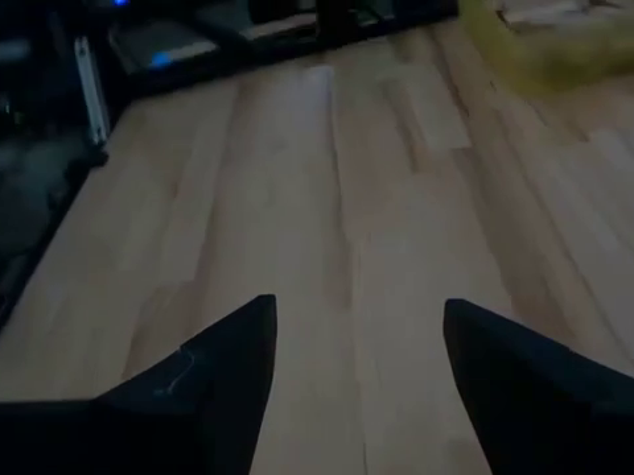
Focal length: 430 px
How much higher or lower than the tool line is the yellow tray at pixel 551,60, as seen by the wrist camera in millimetres?
74 mm up.

Estimate the distance between the camera and the yellow tray at pixel 551,60. Answer in millimetres.
~422 mm.

Do we move right or left to line up with the yellow tray at pixel 551,60?
Right.

